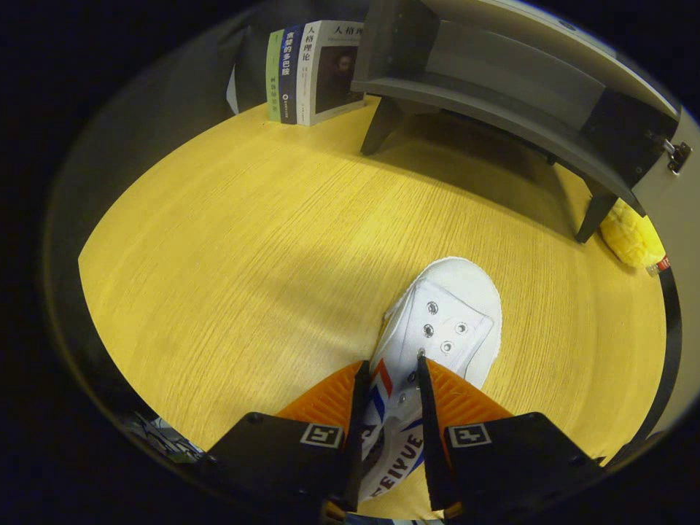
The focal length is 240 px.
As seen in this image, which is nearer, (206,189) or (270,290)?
(270,290)

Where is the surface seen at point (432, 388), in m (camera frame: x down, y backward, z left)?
(0.072, -0.098, -0.037)

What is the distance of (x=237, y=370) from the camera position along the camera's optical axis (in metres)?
0.16

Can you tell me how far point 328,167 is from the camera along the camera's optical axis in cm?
25.9

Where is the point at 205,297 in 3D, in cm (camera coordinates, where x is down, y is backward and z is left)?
(3.3, -18.7, 13.4)

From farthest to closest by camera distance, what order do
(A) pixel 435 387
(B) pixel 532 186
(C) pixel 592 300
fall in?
1. (B) pixel 532 186
2. (C) pixel 592 300
3. (A) pixel 435 387

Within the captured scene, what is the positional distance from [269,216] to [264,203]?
24 millimetres

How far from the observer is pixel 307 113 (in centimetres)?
29.2

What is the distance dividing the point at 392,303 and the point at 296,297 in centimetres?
7.5

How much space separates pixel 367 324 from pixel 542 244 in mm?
218

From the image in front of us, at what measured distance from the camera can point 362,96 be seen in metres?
0.33

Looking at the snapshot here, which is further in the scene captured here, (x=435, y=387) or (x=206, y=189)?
(x=206, y=189)

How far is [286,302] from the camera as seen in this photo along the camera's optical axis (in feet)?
0.60

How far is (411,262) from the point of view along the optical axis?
194 mm

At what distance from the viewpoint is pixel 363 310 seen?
176mm

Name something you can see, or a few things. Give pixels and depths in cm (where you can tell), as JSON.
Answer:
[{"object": "yellow wood-grain table", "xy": [232, 248], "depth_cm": 20.9}, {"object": "metal hinge", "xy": [678, 154]}]

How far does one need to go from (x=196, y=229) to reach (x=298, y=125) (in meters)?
0.24

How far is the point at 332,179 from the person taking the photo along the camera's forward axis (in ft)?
0.81
